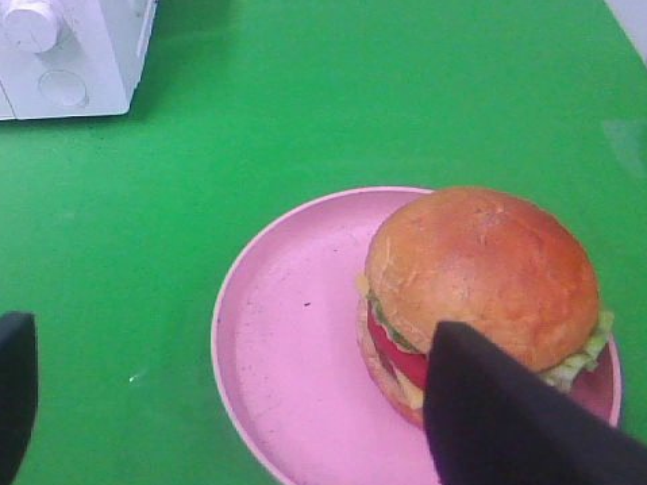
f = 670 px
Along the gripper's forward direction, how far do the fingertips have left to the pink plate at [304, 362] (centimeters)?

about 21.7 cm

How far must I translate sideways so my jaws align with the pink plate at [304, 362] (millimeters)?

right: 42 mm

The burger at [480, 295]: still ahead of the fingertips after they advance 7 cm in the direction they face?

yep

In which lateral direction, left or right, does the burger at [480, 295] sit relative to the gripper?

right

